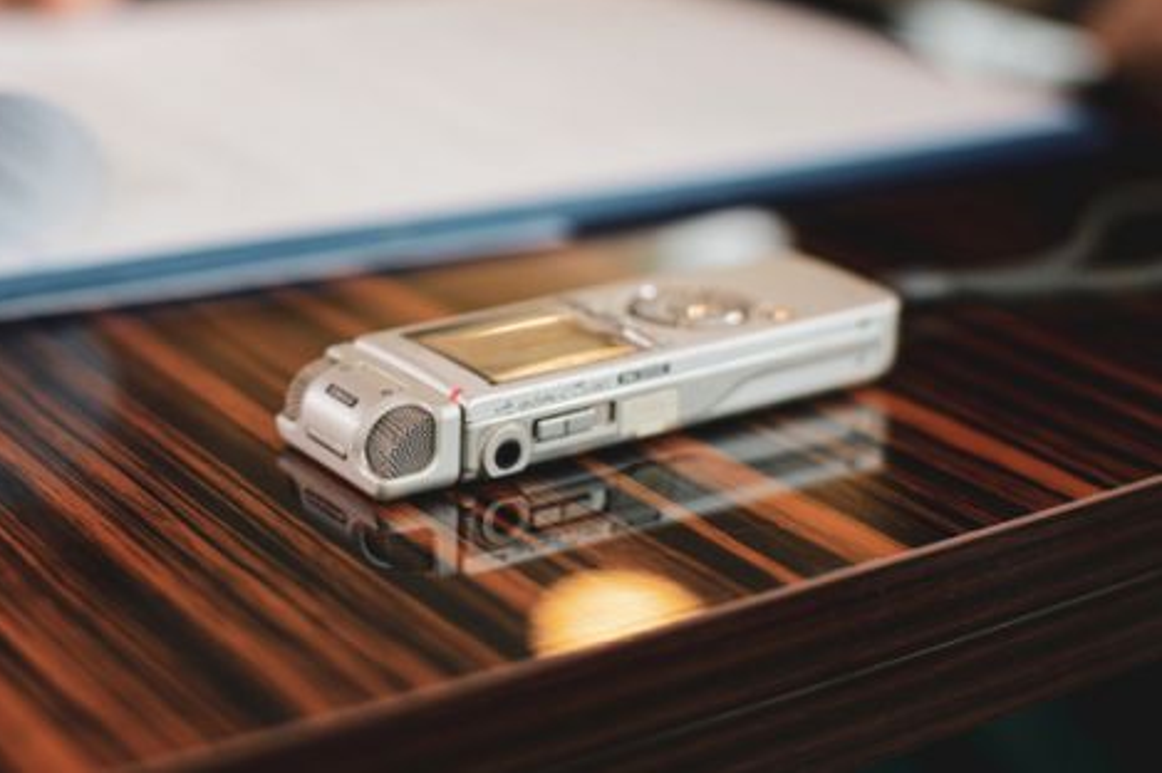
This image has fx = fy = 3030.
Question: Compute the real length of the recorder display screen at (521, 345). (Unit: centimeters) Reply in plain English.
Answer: Estimated 3.8 cm.

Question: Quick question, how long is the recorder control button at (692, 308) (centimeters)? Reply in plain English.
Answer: 2.1 cm, roughly.

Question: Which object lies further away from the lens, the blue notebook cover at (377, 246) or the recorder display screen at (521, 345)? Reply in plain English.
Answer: The blue notebook cover lies farther out.

